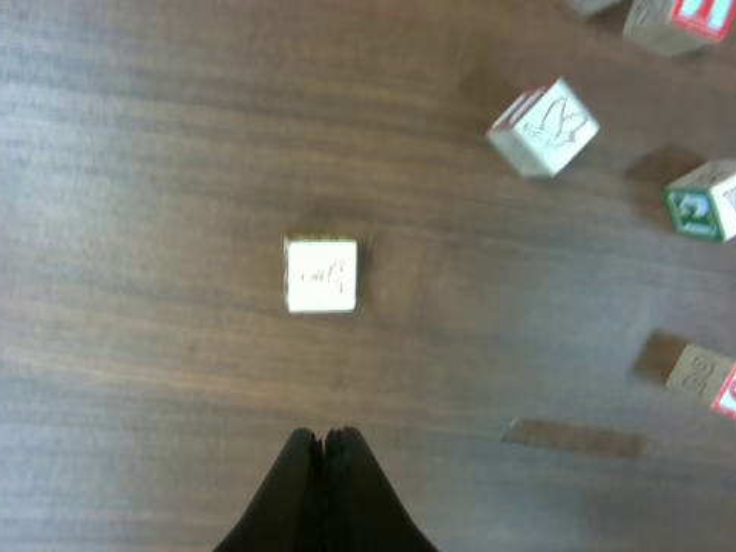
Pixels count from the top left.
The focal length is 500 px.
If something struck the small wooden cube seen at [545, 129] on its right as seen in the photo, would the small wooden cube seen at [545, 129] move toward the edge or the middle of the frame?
the middle
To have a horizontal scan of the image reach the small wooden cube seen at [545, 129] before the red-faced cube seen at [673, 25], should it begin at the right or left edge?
left
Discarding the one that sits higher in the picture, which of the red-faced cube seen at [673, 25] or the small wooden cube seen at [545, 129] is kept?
the small wooden cube
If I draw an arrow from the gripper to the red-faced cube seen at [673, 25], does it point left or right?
right
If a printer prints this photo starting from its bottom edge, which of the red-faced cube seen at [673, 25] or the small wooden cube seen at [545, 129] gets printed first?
the small wooden cube
